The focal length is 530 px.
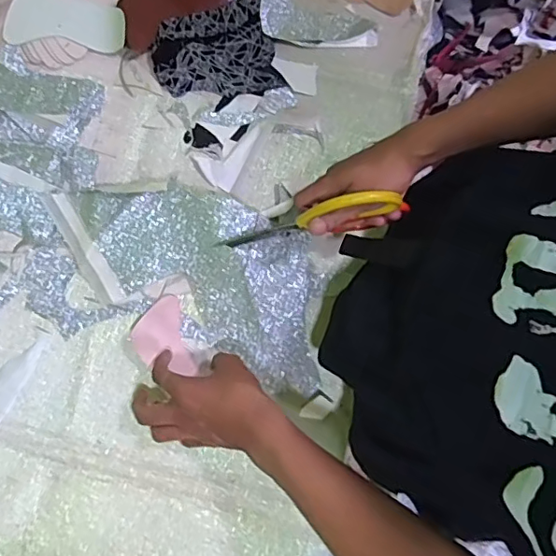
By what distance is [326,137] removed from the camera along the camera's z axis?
0.689 m

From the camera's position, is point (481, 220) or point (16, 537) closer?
point (481, 220)

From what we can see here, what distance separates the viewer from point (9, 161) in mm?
609

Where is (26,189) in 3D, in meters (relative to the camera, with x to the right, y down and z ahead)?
(-0.305, -0.107, 0.614)

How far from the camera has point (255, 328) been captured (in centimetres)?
64.8

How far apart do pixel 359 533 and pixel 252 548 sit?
0.246m

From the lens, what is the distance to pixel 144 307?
64.3cm

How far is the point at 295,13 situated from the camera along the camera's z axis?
70.3 centimetres

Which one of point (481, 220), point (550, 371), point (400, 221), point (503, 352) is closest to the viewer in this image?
point (550, 371)

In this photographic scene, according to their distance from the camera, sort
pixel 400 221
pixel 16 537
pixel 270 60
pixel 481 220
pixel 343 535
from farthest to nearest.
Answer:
pixel 270 60
pixel 16 537
pixel 400 221
pixel 343 535
pixel 481 220

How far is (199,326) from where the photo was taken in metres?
0.650

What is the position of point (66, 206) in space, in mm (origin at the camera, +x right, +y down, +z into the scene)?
(-257, -88, 622)

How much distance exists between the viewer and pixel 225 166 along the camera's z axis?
2.191 ft

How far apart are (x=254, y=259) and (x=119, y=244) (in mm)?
165

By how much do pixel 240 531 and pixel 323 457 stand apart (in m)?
0.211

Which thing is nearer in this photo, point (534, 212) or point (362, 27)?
point (534, 212)

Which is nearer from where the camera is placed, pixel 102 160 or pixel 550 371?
pixel 550 371

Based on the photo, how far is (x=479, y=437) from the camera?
14.27 inches

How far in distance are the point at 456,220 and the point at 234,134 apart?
34.9 cm

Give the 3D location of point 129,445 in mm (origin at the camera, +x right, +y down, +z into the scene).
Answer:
(-174, 190, 634)

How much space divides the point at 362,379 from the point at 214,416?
0.143 metres

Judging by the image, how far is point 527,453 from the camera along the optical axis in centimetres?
32.5

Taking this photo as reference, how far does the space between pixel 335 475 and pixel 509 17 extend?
1531 millimetres
